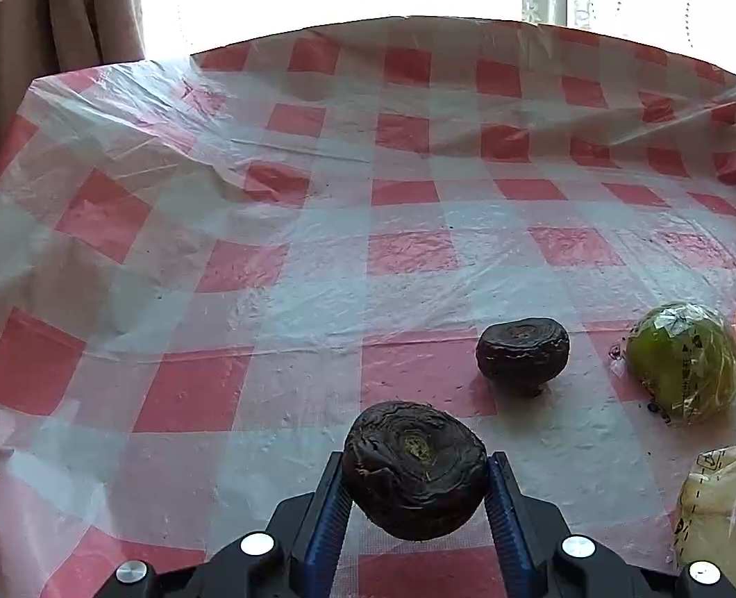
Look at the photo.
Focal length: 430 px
**Question:** What is the range offset of point (669,140) behind point (445,219)? Give it in mm.
**Answer:** 116

**Question:** I need to know if point (650,591) is closer than 100 mm to the camera.
**Answer:** Yep

**Question:** Does point (710,210) appear deeper in the image than point (634,98)?
**Answer:** Nope

**Question:** Give the depth of point (168,188) relative to the camera. Give it in mm.
**Answer:** 292

**Question:** So is point (625,305) further from the camera than 87 mm, would you say?
**Answer:** Yep

**Question:** How long would a straight line from point (710,210) to point (650,591) be? Give it in mm.
**Answer:** 428

**Question:** So how far is point (168,188) from point (445,219)? Give it in mm.
**Answer:** 211

**Question:** Estimate the distance that separates point (669,140) and point (625,305). Give it in mm.
**Answer:** 394

